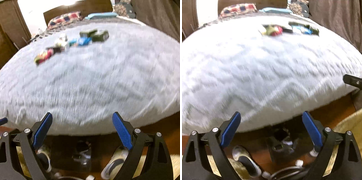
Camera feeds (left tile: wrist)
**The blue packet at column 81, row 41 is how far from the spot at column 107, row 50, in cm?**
9.5 cm

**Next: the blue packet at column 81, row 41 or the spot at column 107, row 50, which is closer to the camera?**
The spot at column 107, row 50 is the nearer one.

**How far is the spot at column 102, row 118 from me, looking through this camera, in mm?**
The camera is 147 mm from the spot at column 102, row 118.

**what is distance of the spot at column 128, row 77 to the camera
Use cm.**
Maybe 14.7 cm.

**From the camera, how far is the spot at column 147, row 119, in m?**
Roughly 0.153 m.

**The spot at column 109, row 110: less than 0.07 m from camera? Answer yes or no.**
no

